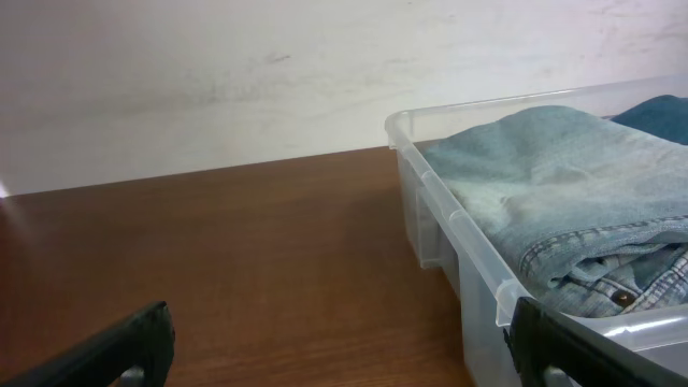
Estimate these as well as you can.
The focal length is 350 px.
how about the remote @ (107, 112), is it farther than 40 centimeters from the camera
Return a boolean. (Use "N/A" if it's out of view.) N/A
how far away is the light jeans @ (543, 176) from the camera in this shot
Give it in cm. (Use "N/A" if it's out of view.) 29.3
